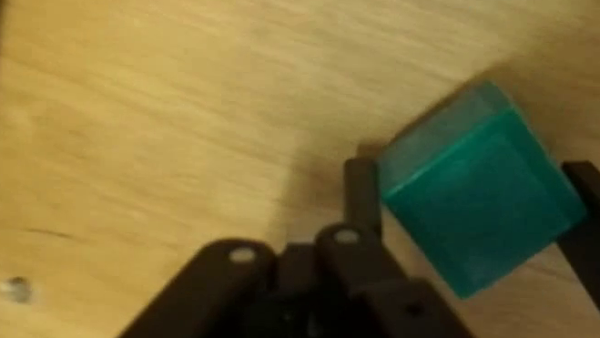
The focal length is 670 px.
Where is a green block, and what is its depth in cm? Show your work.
Position in the image: (483, 203)
Edges: (425, 119), (525, 260)
Apparent size = √((525 - 425)² + (260 - 119)²) = 173 px
Real size ≈ 4.1 cm
Distance from the camera = focal length × real size / apparent size = 670 × 4.1 / 173 = 15.9 cm
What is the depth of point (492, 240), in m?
0.149
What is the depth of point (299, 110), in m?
0.180
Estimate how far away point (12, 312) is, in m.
0.219
